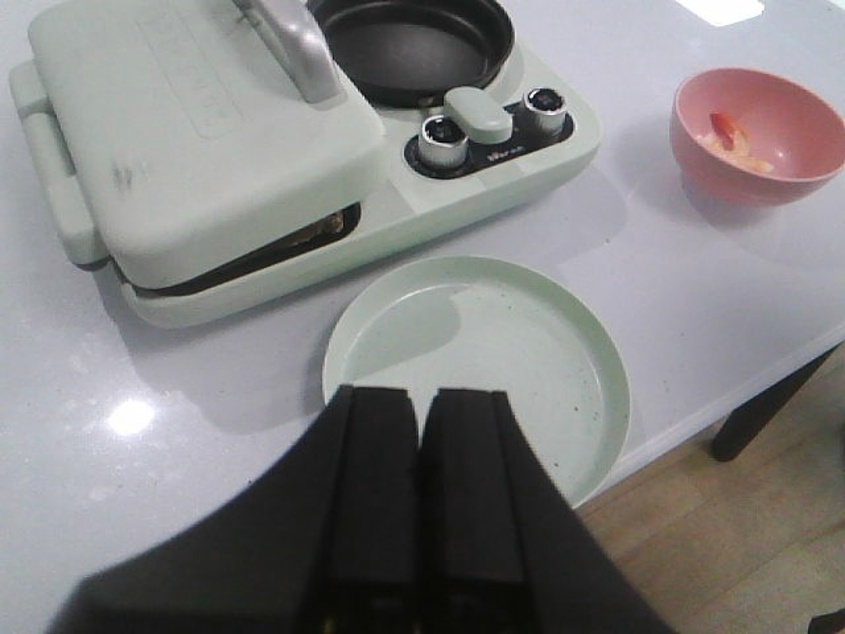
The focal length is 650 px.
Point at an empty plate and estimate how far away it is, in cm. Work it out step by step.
Position in the image: (594, 342)
Edges: (351, 303), (629, 419)
Size in pixels = sqrt((629 - 351)**2 + (419 - 303)**2) = 301 px
Physical size ~ 18.4 cm
Depth = focal length * physical size / size in pixels = 650 * 18.4 / 301 = 39.7 cm
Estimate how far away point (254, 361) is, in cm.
41.0
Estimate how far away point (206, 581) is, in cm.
6.4
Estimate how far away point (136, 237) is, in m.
0.335
